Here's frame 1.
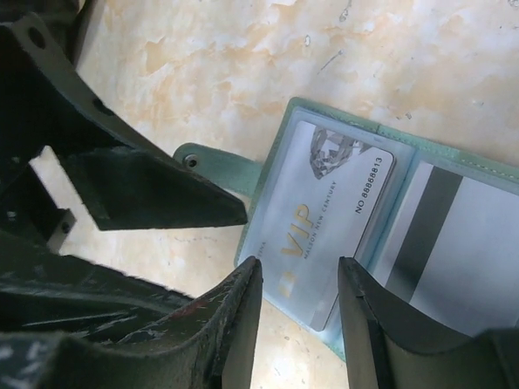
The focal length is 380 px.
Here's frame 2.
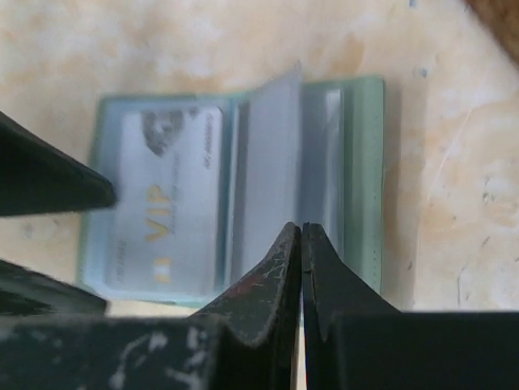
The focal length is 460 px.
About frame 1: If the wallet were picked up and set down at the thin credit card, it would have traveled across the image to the left.
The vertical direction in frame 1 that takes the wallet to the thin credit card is up.
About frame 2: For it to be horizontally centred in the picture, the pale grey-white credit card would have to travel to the right.
